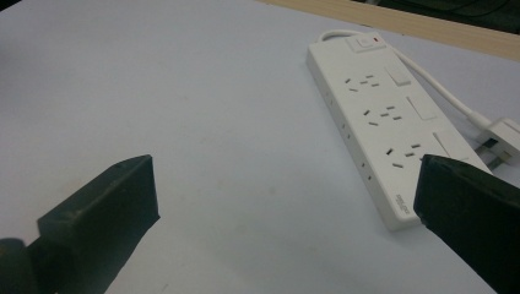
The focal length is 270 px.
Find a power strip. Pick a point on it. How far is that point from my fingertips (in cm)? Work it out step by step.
Where the fingertips would meet: pixel (280, 167), depth: about 11.2 cm
Power strip: pixel (396, 128), depth: about 23.2 cm
Ahead = object depth - fingertip depth = 23.2 - 11.2 = 12.0 cm
Right of the fingertips: about 11.2 cm
Down from the fingertips: about -2.5 cm
Distance = sqrt(ahead^2 + right^2 + down^2) = sqrt(12.0^2 + 11.2^2 + (-2.5)^2) = 16.6 cm
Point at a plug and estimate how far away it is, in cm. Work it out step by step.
Position in the image: (499, 137)
Opposite edges: (497, 120), (497, 165)
Size in the image = 165 - 120 = 45 px
Real size: about 3.9 cm
Depth = focal length * real size / size in the image = 270 * 3.9 / 45 = 23.4 cm
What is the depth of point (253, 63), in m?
0.33
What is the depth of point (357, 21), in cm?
40.3
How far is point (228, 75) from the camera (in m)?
0.32
